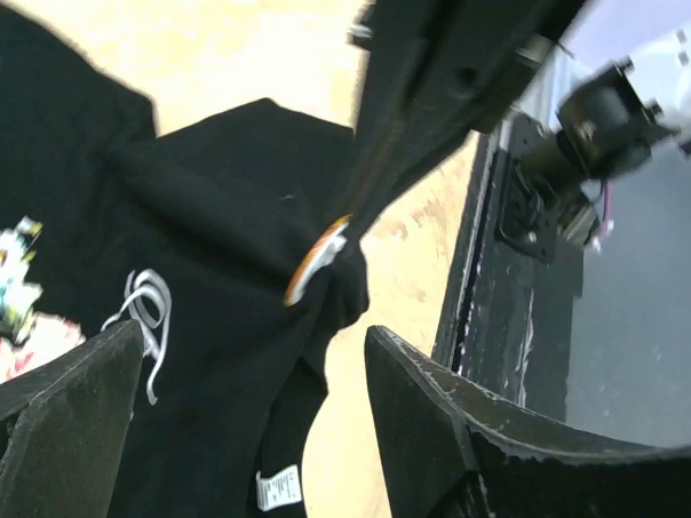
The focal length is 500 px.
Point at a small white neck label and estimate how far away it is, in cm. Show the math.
Location: (278, 488)
Edge pixels: (256, 492), (300, 484)
Size in pixels = sqrt((300 - 256)**2 + (492 - 484)**2) = 45 px
Real size ~ 3.0 cm
Depth = focal length * real size / size in pixels = 500 * 3.0 / 45 = 33.3 cm
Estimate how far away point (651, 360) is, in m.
0.503
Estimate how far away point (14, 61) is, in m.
0.385
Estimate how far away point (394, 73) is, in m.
0.165
